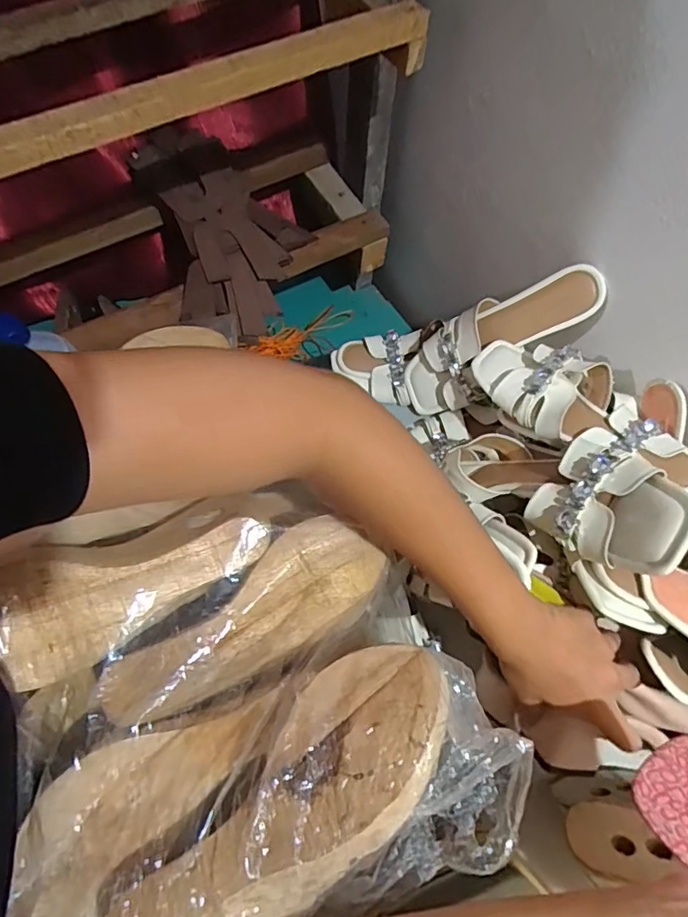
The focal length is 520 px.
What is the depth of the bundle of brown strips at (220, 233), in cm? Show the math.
Edges: (129, 158), (279, 312)
Real size: about 27.5 cm
Size in the image = sqrt((279 - 129)^2 + (312 - 158)^2) = 215 px
Distance = focal length * real size / size in the image = 520 * 27.5 / 215 = 66.5 cm
